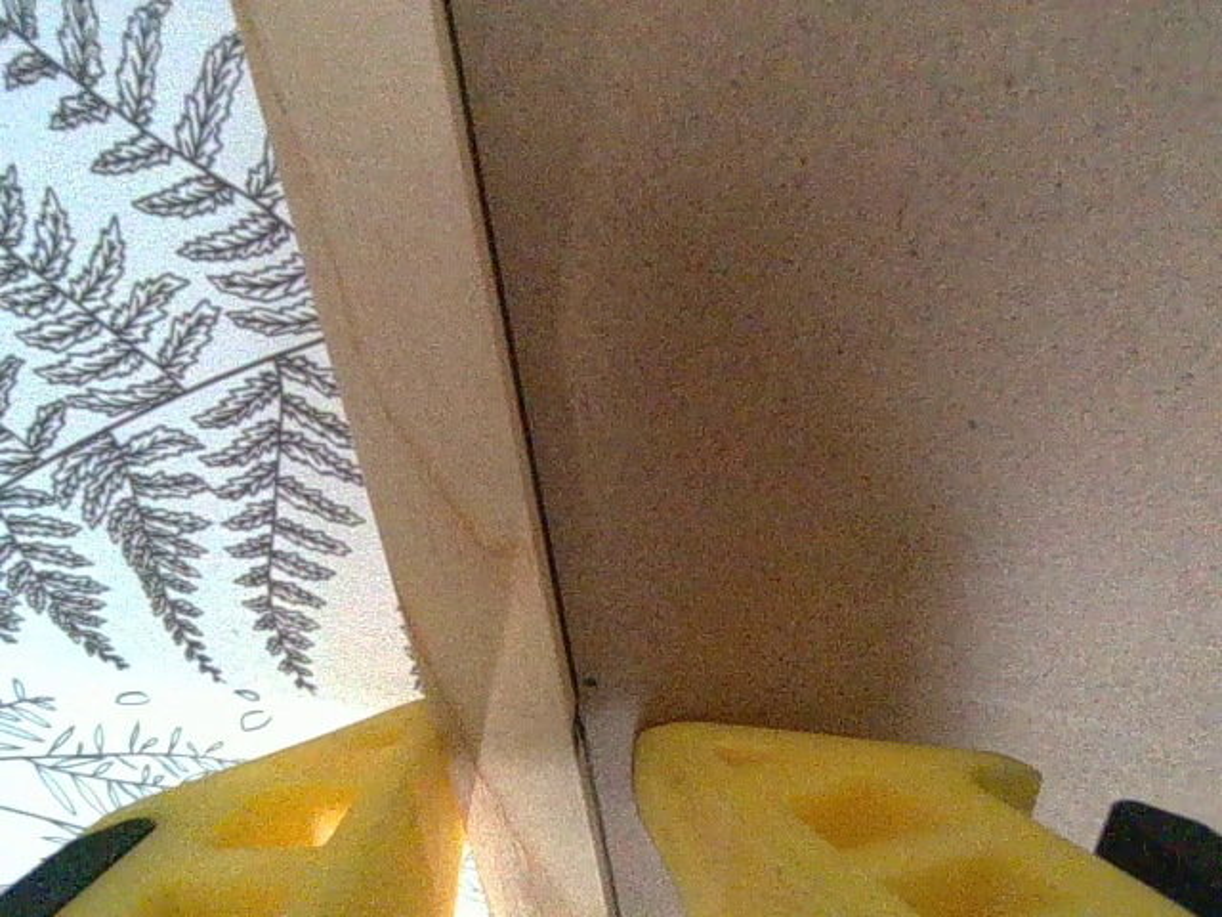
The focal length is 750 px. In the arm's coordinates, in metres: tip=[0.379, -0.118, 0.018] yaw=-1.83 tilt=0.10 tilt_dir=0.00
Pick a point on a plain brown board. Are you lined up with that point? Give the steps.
Plain brown board: at (354, 77)
Spot straight below the gripper: (631, 732)
Error right in the picture ≈ -0.023 m
Error up in the picture ≈ 0.075 m
Picture right, in the arm's axes = (cos(yaw), sin(yaw)) = (cos(-1.83), sin(-1.83)) = (-0.256, -0.967)
Picture up, in the arm's axes = (-sin(yaw), cos(yaw)) = (0.967, -0.256)
Move = error right × picture right + error up × picture up = -0.023 × (-0.256, -0.967) + 0.075 × (0.967, -0.256) = (0.078, 0.003) m
Goal = tip + move = (0.379, -0.118) + (0.078, 0.003) = (0.457, -0.115) m
Length of the move = √(0.078² + 0.003²) = 0.078 m
Lined up (within 0.02 m)? 0.078 ≥ 0.02, so no
